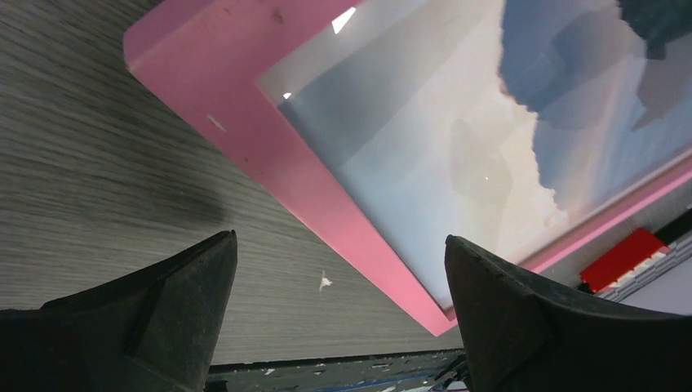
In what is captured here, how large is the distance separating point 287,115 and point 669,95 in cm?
25.4

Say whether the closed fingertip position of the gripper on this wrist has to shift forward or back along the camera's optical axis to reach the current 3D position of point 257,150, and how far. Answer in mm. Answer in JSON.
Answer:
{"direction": "back", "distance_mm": 40}

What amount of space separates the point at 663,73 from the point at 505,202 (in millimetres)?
113

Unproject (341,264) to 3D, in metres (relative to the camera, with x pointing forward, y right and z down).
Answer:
(0.218, -0.003, 0.041)

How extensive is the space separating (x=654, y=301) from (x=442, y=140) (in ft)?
2.794

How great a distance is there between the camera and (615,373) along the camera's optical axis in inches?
2.27

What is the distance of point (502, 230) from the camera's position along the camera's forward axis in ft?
0.854

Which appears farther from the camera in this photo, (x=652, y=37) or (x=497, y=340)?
(x=652, y=37)

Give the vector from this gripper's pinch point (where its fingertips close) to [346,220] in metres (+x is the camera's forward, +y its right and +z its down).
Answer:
(0.001, 0.003, -0.008)

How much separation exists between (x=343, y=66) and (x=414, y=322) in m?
0.296

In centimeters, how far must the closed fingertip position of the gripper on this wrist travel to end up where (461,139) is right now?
7.8

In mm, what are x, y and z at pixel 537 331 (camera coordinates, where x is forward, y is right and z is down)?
(78, 43, 29)

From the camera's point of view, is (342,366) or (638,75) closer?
(638,75)

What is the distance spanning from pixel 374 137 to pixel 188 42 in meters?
0.083

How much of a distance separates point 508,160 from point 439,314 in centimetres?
15.2

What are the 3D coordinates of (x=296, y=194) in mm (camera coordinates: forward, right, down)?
(130, -18, -1)

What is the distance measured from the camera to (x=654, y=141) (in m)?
0.263

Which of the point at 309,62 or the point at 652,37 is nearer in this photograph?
the point at 309,62

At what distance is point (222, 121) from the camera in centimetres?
9.8

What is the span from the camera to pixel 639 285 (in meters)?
0.688

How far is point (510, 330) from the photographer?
9.0 centimetres

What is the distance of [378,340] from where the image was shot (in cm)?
34.6

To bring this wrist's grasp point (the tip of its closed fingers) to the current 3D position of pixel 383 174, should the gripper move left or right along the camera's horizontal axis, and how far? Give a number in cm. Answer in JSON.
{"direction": "right", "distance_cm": 2.0}

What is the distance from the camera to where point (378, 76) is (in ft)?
0.414

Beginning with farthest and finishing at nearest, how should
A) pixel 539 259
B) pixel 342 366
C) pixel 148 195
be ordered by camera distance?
pixel 342 366
pixel 539 259
pixel 148 195

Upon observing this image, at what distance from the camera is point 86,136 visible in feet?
0.352

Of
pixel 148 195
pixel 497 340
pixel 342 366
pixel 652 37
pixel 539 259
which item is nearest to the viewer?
pixel 497 340
